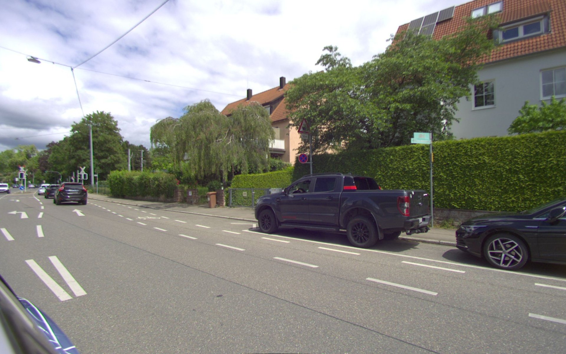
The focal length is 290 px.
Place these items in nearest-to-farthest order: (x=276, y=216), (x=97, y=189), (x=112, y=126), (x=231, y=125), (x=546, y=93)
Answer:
(x=276, y=216) → (x=546, y=93) → (x=231, y=125) → (x=97, y=189) → (x=112, y=126)

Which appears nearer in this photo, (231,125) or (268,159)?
(231,125)

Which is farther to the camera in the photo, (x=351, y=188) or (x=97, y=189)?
(x=97, y=189)

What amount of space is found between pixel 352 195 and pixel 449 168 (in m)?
4.30

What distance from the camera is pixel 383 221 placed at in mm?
6700

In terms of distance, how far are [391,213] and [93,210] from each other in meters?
18.0

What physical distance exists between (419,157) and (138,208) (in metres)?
17.6

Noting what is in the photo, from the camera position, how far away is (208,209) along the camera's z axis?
17321 mm

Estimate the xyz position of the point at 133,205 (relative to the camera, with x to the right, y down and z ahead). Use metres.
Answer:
(-10.80, 2.14, 21.89)

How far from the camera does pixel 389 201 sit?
668 centimetres

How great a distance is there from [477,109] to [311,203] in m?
13.4

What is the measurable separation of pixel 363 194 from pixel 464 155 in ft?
14.4

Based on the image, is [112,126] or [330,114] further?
[112,126]

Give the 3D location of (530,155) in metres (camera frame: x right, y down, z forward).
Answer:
(6.96, -0.56, 8.12)

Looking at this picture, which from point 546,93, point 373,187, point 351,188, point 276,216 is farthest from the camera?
point 546,93

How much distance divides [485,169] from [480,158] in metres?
0.35

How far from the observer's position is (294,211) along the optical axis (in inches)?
334

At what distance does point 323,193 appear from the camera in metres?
7.78

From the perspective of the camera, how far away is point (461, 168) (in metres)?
9.17

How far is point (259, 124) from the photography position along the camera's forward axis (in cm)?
1792

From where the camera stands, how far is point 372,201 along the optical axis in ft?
22.7

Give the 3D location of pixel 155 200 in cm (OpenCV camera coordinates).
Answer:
(-1005, 194, 2399)

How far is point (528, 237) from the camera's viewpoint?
519cm
